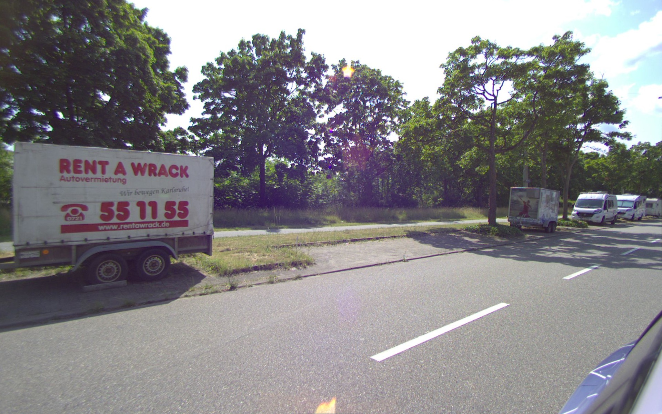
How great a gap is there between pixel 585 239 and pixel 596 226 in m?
10.9

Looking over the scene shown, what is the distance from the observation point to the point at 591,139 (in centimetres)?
2499

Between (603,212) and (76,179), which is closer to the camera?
(76,179)

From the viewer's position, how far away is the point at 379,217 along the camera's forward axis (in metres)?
22.2

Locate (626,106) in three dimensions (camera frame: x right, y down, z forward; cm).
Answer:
(2029, -628, 2319)

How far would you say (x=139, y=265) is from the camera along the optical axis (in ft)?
19.8

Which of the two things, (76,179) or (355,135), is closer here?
(76,179)

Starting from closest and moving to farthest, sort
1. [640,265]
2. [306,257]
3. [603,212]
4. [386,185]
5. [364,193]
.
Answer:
[306,257], [640,265], [603,212], [364,193], [386,185]

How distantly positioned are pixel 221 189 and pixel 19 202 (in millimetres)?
21746

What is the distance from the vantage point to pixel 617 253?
1104cm

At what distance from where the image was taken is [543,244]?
1364 cm

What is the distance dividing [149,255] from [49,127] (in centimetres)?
1625

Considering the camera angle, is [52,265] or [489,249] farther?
[489,249]

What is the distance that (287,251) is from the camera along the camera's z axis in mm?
8994

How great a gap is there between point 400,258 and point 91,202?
709cm

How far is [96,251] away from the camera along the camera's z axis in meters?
5.65

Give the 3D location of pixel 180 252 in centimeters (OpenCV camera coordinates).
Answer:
(-289, 94, 676)

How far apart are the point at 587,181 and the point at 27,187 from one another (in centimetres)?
7779

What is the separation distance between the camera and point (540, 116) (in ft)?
56.2

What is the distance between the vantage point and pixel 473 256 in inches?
400

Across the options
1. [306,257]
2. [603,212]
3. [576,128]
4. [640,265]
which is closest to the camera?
[306,257]

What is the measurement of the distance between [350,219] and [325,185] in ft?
50.6

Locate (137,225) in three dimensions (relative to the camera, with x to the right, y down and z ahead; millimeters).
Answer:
(-3441, 389, 6210)
